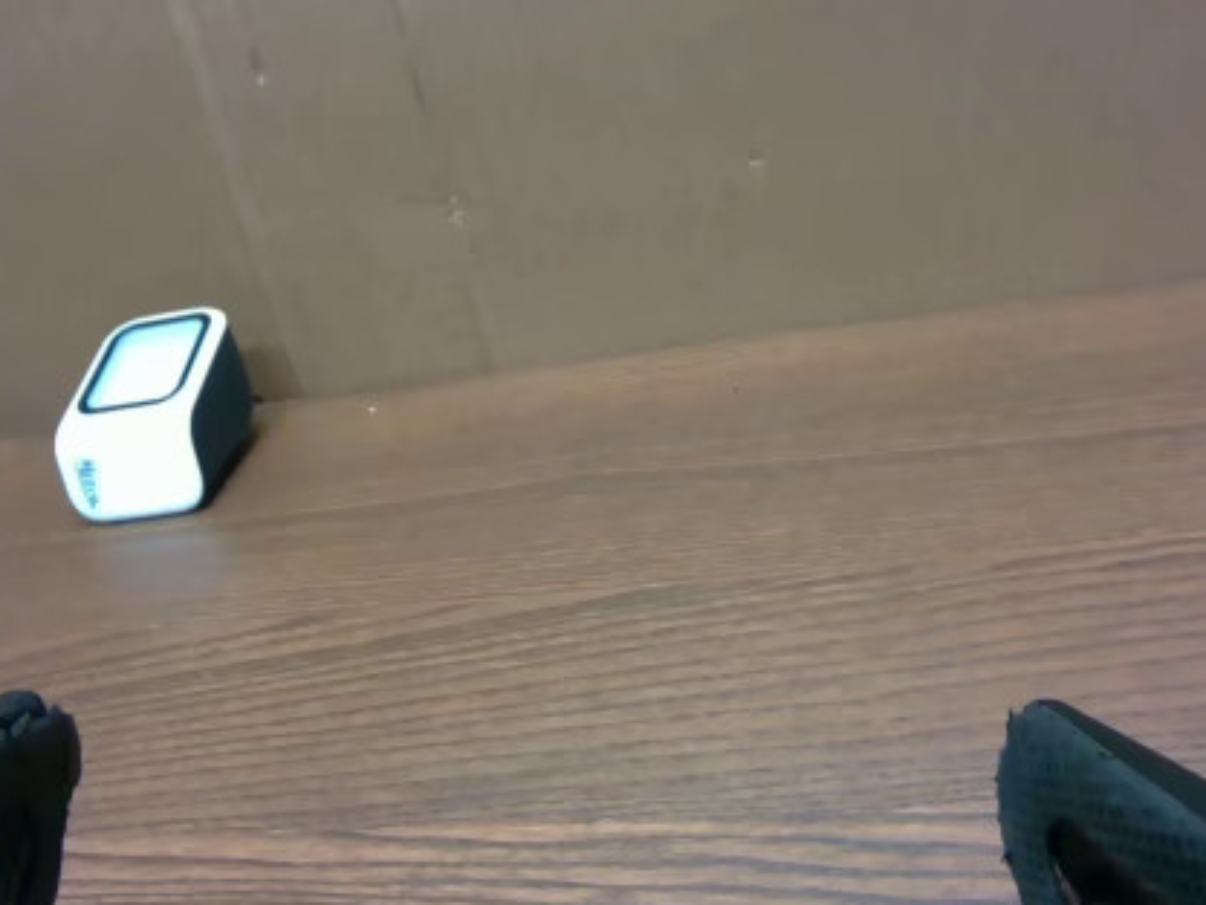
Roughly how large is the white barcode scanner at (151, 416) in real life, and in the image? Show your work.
True span ≈ 12.2 cm
Endpoints: (55, 436), (254, 396)
Span in the image = √((254 - 55)² + (436 - 396)²) = 203 px
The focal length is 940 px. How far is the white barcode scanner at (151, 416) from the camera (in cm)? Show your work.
Depth = focal length × true span / span in the image = 940 × 12.2 / 203 = 56.5 cm
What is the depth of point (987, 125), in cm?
54.4
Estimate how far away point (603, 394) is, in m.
0.59
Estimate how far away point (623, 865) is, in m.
0.29
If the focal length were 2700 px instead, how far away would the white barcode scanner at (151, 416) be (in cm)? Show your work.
Depth = focal length × true span / span in the image = 2700 × 12.2 / 203 = 162.3 cm
